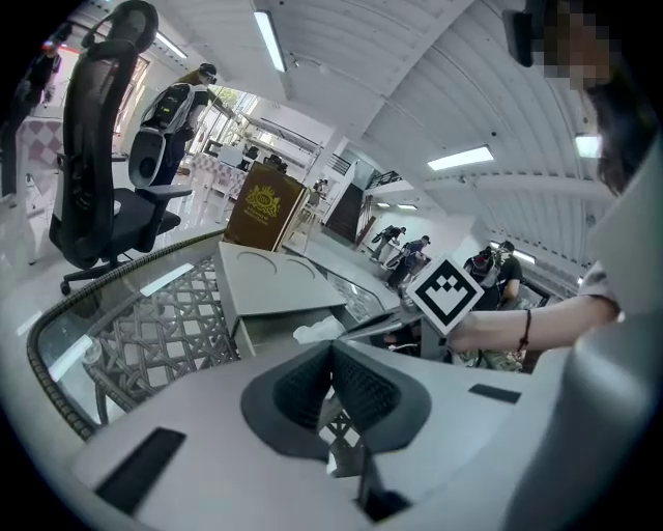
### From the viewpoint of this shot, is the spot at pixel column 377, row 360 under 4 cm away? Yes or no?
No

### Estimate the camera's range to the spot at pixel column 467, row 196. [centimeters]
About 257.0 cm

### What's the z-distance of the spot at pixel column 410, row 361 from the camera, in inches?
About 2.8 in

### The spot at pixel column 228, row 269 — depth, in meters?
About 0.221 m

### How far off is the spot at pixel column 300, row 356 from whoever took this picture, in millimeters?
About 81 mm

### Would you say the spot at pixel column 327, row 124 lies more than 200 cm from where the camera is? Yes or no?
Yes

